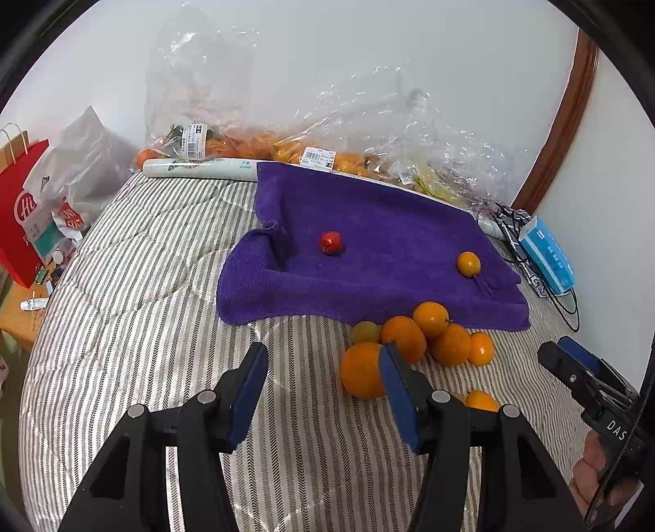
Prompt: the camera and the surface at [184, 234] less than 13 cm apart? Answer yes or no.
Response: No.

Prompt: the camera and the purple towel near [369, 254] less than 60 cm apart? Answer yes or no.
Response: Yes.

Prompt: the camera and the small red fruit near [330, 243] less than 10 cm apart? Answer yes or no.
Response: No.

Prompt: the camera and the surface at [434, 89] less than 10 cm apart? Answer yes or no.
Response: No.

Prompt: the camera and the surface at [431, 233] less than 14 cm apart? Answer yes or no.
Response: No.

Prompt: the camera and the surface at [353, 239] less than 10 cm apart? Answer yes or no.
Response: No.

